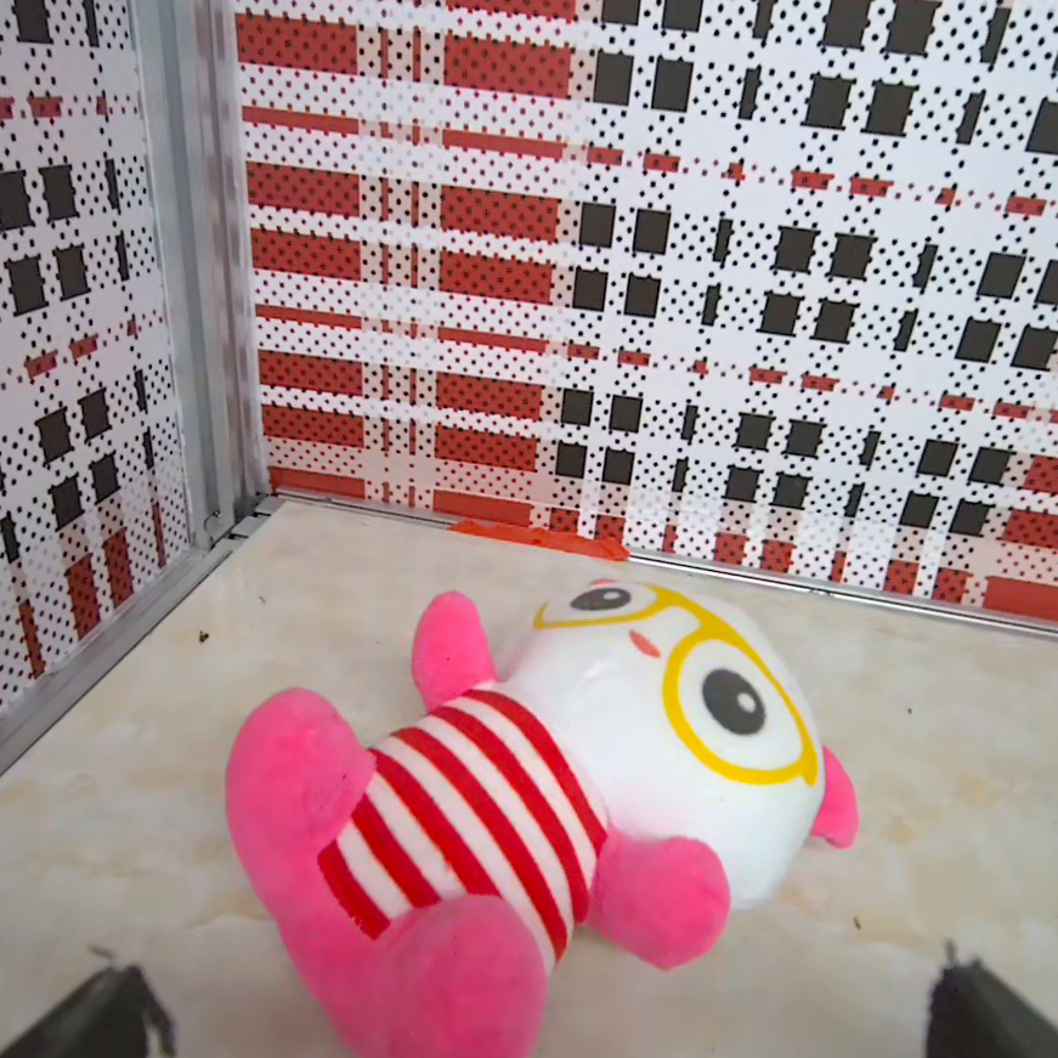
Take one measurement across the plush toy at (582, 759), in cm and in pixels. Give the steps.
True span ≈ 16.8 cm
Edges: (293, 959), (759, 638)
Span in the image = √((759 − 293)² + (959 − 638)²) = 566 px
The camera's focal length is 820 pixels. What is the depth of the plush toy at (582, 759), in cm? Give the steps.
Depth = focal length × true span ÷ span in the image = 820 × 16.8 ÷ 566 = 24.3 cm
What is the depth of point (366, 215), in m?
0.475
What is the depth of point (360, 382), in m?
0.522
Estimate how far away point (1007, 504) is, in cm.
50.0
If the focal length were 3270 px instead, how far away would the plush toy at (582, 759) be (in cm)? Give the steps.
Depth = focal length × true span ÷ span in the image = 3270 × 16.8 ÷ 566 = 97.1 cm
